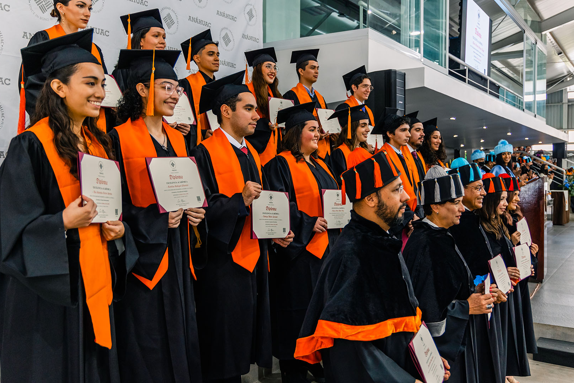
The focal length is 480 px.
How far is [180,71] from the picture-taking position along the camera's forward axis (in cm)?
555

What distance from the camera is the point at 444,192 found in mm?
2639

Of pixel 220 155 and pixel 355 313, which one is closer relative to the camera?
pixel 355 313

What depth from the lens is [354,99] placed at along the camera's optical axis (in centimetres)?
508

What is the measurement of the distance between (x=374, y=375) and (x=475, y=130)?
13.3 m

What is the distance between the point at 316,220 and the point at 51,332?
6.18 ft

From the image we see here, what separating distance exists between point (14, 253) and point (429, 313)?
1.82 meters

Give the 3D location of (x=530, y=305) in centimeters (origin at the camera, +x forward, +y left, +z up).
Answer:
(402, -204, -95)

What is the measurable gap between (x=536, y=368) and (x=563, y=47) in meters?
24.0

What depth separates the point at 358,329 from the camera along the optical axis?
175cm

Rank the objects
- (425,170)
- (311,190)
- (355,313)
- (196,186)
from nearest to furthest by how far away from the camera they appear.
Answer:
(355,313) < (196,186) < (311,190) < (425,170)

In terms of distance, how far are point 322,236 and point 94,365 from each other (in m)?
1.83

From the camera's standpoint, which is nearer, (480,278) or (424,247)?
(424,247)

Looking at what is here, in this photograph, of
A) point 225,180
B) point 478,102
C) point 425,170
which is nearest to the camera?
point 225,180

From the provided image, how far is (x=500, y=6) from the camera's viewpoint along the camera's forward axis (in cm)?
1431

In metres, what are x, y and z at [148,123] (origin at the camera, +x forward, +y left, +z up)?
(2.60, 0.75, 0.37)

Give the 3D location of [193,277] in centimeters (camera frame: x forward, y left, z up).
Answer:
(266, 52, -47)

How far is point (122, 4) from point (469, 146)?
17.0m

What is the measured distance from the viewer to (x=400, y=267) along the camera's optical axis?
1933mm

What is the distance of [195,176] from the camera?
2433 millimetres

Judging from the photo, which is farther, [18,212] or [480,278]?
[480,278]

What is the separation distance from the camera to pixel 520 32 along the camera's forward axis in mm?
16438

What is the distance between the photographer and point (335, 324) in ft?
5.81
